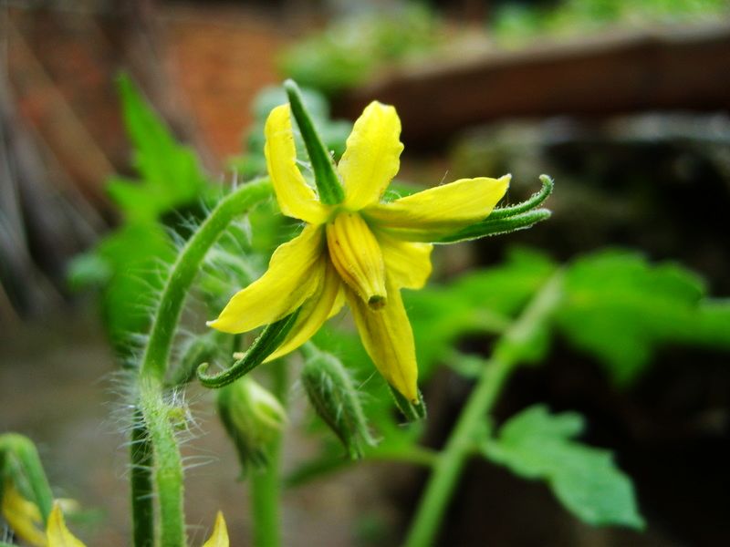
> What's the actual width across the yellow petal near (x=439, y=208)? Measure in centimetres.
0.4cm.
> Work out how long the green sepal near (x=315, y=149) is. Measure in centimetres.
1.0cm.
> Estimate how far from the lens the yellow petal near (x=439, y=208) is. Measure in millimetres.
86mm.
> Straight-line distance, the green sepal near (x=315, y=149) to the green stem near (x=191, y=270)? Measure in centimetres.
1.7cm.
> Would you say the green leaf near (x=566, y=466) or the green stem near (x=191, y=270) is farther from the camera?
The green leaf.
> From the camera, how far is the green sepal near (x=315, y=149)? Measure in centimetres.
8.5cm.
